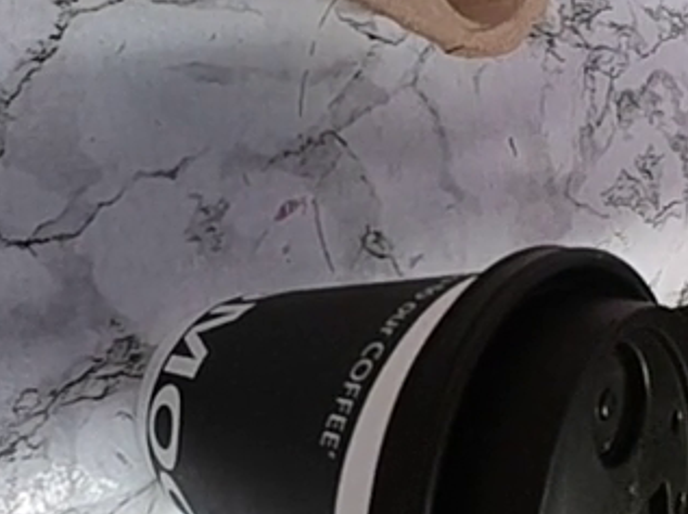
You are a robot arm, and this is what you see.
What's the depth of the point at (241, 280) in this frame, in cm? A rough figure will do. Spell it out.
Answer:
twenty centimetres
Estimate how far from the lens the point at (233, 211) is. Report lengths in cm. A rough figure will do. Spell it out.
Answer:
twenty centimetres
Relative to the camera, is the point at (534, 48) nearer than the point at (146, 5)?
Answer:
no
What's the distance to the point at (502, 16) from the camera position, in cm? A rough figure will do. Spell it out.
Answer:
twenty-one centimetres
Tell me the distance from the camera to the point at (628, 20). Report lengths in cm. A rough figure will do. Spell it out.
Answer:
thirty-five centimetres
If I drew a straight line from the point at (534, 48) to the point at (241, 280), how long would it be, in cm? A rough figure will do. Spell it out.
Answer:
seventeen centimetres
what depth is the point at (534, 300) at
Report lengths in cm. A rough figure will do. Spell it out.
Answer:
eleven centimetres
